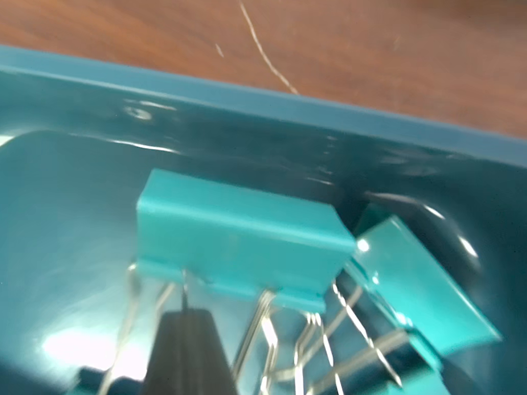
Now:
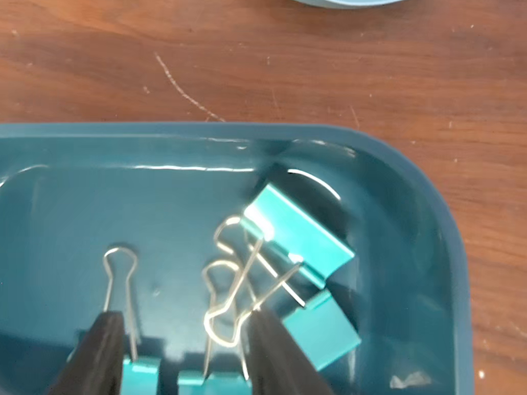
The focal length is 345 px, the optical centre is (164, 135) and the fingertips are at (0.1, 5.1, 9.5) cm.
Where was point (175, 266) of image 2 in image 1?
[224, 299]
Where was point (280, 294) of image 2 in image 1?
[367, 361]
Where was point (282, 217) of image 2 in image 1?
[398, 263]
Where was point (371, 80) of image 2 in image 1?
out of view
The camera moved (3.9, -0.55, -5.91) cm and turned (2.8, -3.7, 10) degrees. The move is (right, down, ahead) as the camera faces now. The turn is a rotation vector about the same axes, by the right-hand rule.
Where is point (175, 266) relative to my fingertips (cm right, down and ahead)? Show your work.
Match in image 1: (224, 299)
Lens distortion: small
With the camera's turn undone = (224, 299) rotated by (-2.8, 3.7, -10) degrees = (279, 307)
Parallax in x = 279 - 175 = 104 px
Pixels from centre = 279 - 164 = 115 px
Depth = (focal length * move right - pixels from centre * move ahead) / parallax = (345 * 3.9 - 115 * (-5.91)) / 104 = (1345.5 - (-679.65)) / 104 = 2025.15 / 104 = 19.5 cm
Right of the camera: about 0.6 cm
Down from the camera: about 6.9 cm
From the fingertips = (right, down, depth) - fingertips = (0.6, 6.9, 19.5) - (0.1, 5.1, 9.5) = (0.5, 1.8, 10.0) cm
Would closing now pinch that exact spot? no
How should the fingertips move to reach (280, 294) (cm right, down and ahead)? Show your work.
Match in image 1: (367, 361)
Lens distortion: small
With the camera's turn undone = (367, 361) rotated by (-2.8, 3.7, -10) degrees = (447, 353)
Parallax in x = 447 - 280 = 167 px
Pixels from centre = 447 - 164 = 283 px
Depth = (focal length * move right - pixels from centre * move ahead) / parallax = (345 * 3.9 - 283 * (-5.91)) / 167 = (1345.5 - (-1672.53)) / 167 = 3018.03 / 167 = 18.1 cm
Right of the camera: about 6.0 cm
Down from the camera: about 7.8 cm
From the fingertips = (right, down, depth) - fingertips = (6.0, 7.8, 18.1) - (0.1, 5.1, 9.5) = (5.9, 2.7, 8.6) cm
Would closing now pinch that exact spot? no
